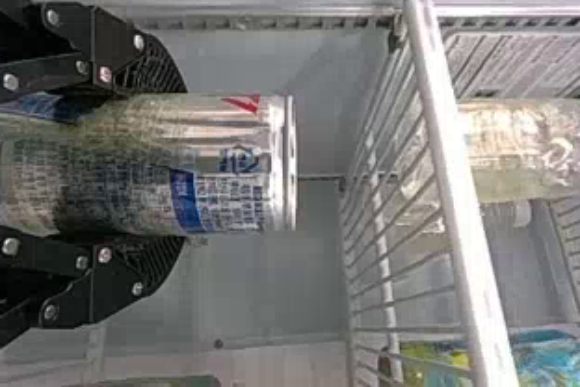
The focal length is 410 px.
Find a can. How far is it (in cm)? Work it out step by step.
Pixel: (151, 164)
Edge pixels: (139, 95), (139, 233)
Span in the image = 233 - 95 = 138 px
Actual span ≈ 4.9 cm
Depth = focal length * actual span / span in the image = 410 * 4.9 / 138 = 14.6 cm
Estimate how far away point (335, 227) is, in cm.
51.8
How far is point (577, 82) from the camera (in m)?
0.337
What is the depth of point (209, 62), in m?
0.280
